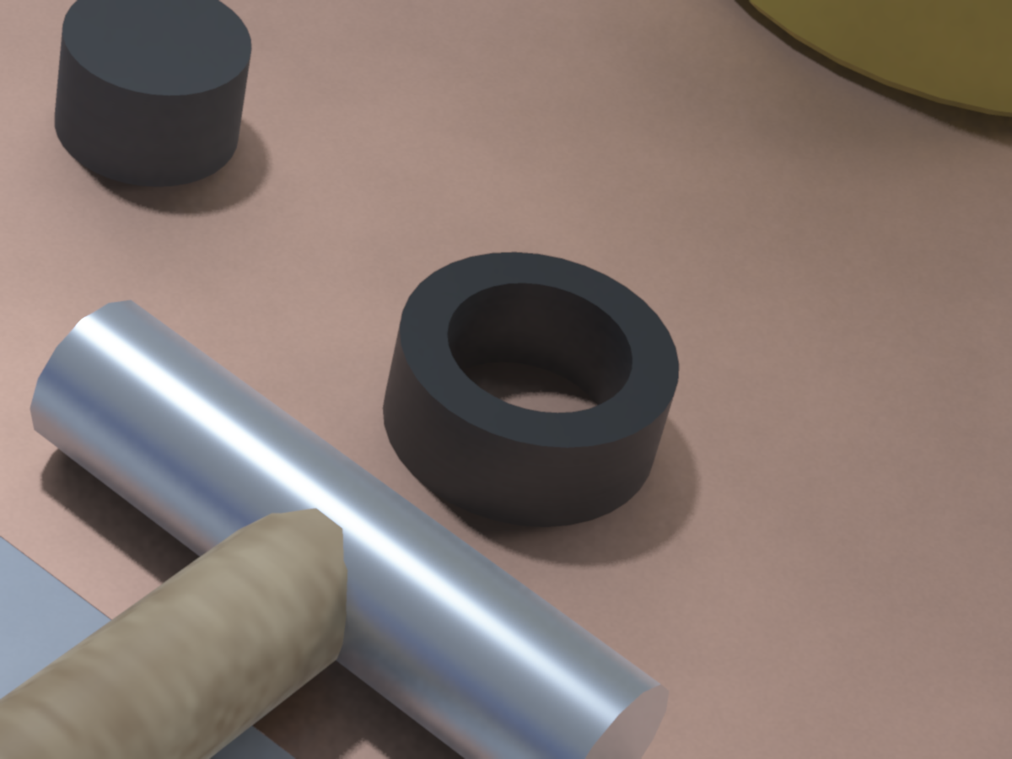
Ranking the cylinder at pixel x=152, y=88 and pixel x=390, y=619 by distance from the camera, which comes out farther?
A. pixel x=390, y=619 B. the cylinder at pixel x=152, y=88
B
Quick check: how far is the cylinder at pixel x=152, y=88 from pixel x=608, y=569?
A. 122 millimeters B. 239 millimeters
A
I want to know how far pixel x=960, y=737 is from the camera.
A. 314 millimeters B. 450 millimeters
B
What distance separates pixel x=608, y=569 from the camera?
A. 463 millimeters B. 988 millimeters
A
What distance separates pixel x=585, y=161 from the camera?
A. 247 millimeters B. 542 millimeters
B
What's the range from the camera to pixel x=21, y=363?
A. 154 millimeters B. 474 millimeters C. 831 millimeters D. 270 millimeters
B
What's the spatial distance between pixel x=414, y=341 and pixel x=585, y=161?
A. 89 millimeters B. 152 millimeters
A
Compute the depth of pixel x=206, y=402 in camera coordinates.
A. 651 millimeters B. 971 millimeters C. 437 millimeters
C
